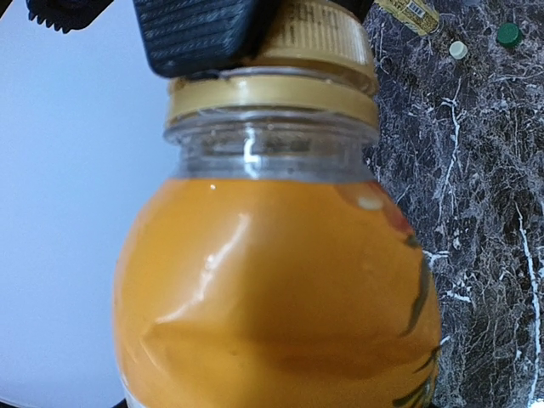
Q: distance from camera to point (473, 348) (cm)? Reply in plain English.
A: That's 26.1 centimetres.
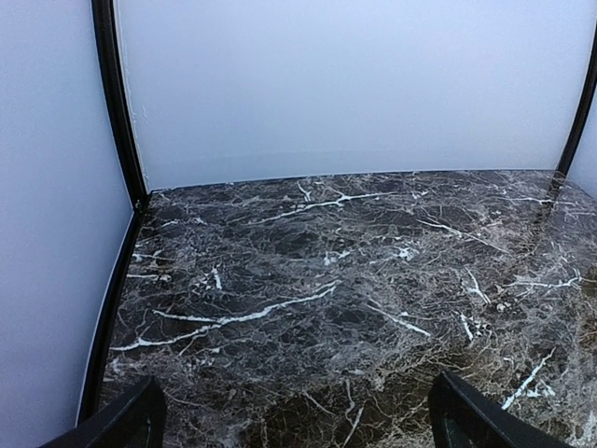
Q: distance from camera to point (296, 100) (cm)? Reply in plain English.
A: That's 55.8 centimetres.
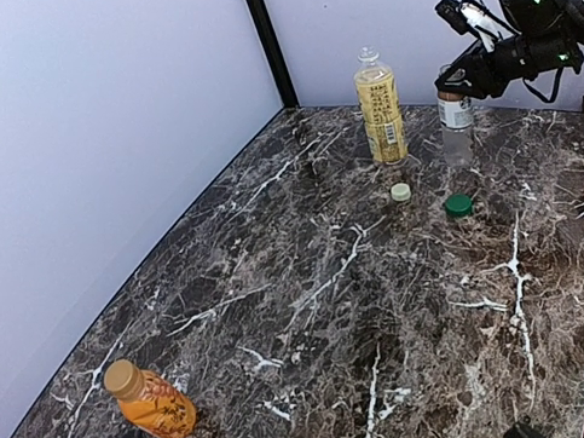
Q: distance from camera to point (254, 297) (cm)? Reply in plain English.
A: That's 56.9 centimetres.
